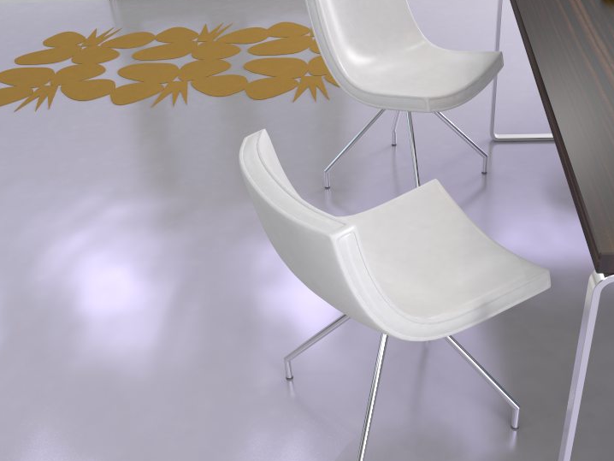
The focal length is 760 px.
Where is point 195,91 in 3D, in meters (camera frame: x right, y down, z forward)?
(-0.61, -0.75, 4.18)

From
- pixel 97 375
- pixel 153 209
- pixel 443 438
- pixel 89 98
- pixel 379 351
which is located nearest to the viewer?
pixel 379 351

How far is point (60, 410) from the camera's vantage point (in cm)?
221

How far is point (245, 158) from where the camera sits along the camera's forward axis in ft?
5.63

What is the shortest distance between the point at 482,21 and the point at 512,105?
1.27 m

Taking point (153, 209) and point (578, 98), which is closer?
point (578, 98)

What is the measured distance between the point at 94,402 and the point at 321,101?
7.19 ft

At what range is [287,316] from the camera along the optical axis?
2.49 metres

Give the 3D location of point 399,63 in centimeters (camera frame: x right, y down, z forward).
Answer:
(37, -65, 301)

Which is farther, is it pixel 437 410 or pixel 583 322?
pixel 437 410

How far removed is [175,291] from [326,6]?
1.17 metres

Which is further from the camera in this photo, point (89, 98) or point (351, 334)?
point (89, 98)

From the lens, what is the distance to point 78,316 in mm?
2582

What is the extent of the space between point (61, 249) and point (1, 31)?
307cm

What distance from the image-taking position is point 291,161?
341cm

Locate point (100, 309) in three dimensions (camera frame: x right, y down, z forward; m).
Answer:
(-0.71, 0.27, 2.61)

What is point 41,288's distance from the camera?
2.74 meters

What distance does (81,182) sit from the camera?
340cm

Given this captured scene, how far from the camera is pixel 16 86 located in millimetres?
4445

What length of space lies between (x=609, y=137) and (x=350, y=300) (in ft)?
2.30

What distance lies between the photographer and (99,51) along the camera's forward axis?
4.85 meters

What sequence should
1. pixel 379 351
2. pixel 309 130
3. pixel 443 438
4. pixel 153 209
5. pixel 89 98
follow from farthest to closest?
1. pixel 89 98
2. pixel 309 130
3. pixel 153 209
4. pixel 443 438
5. pixel 379 351

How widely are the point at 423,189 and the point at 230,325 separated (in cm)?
81
